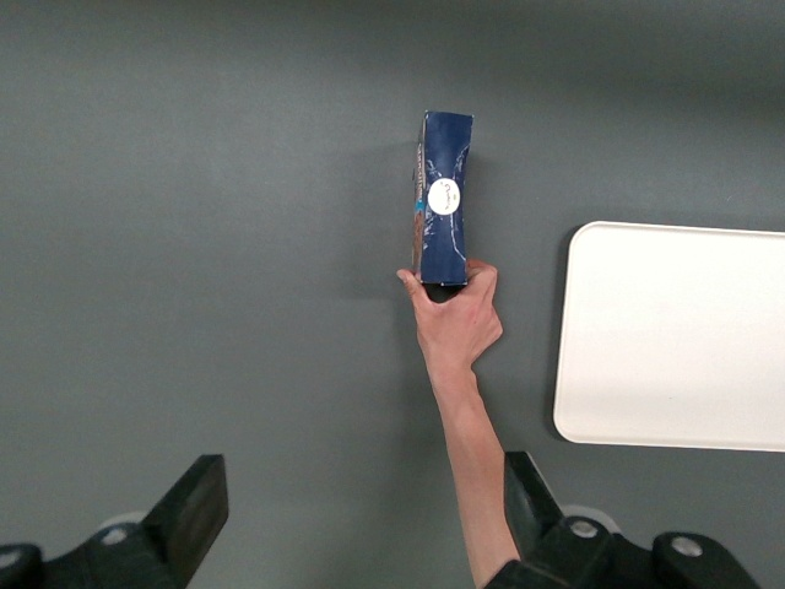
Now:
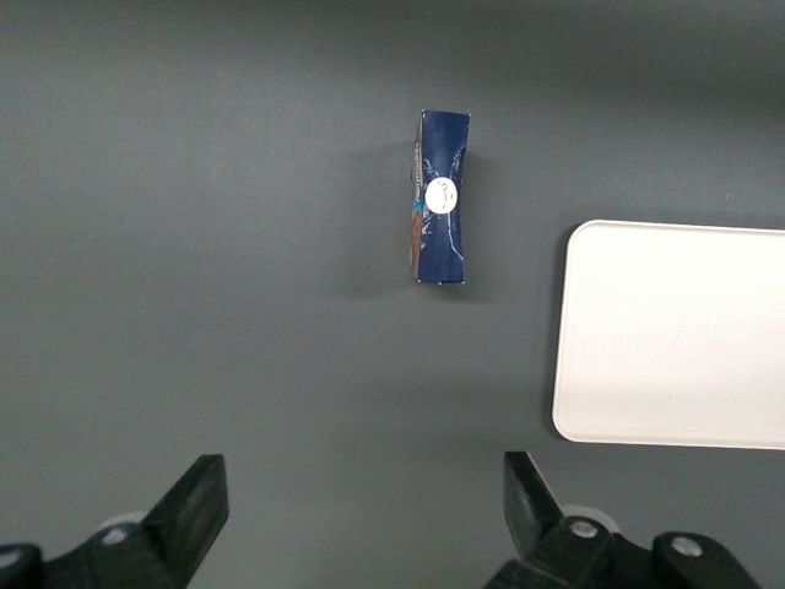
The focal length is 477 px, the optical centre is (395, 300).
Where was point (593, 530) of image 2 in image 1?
on the gripper
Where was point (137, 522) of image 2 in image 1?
on the gripper
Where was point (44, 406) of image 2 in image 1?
out of view
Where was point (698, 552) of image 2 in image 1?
on the gripper
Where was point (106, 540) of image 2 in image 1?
on the gripper
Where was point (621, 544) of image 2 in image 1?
on the gripper
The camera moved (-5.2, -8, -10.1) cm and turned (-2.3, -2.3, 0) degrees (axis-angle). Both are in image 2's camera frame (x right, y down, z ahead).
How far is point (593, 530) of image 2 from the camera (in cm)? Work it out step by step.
In image 1: it moves with the camera, so can't triangulate
Depth ≈ 10.0 cm
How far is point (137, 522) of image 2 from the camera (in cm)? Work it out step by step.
In image 1: it moves with the camera, so can't triangulate
Depth ≈ 11.4 cm
